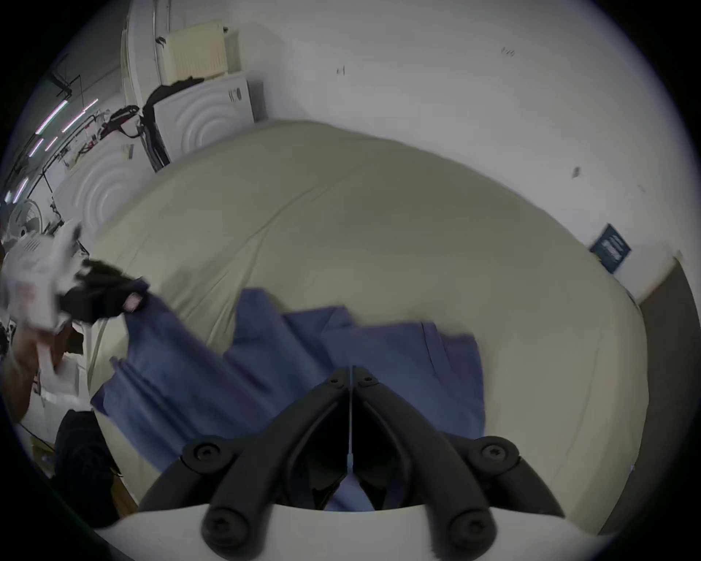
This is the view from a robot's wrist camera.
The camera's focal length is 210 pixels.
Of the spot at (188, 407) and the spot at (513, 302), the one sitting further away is the spot at (513, 302).
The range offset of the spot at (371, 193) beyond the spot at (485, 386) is 8.0 inches.
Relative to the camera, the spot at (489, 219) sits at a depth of 15.0 inches.
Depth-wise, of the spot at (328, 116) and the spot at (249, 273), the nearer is the spot at (249, 273).
